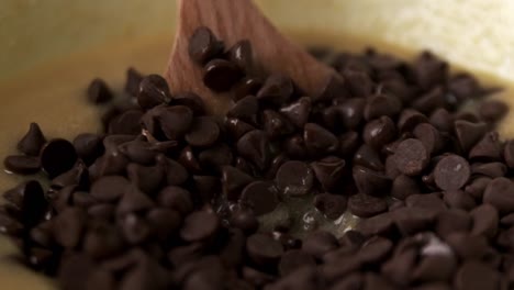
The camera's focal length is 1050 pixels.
Report the depth value at the chocolate chip at x=255, y=148. Use centimetres.
=> The depth of the chocolate chip at x=255, y=148 is 27.2 centimetres.
Please report the distance between the lens and the spot at x=325, y=159. Use centimetres.
=> The distance between the lens and the spot at x=325, y=159 is 27.5 centimetres.
Could you estimate how far the falling chocolate chip at x=32, y=141 is from the camera in centimetres?
=> The estimated depth of the falling chocolate chip at x=32, y=141 from the camera is 28.0 centimetres.
How far is the spot at x=194, y=187 from me, looking through this camera in centimetres?
=> The spot at x=194, y=187 is at a depth of 26.3 centimetres.
What's the z-distance of the spot at x=499, y=151 from the camera in centimetres?
=> The z-distance from the camera to the spot at x=499, y=151 is 27.6 centimetres.
how far apart the chocolate chip at x=255, y=148 and the falling chocolate chip at x=32, y=141
Use centimetres.
=> The 3D distance between the chocolate chip at x=255, y=148 and the falling chocolate chip at x=32, y=141 comes to 6.0 centimetres.
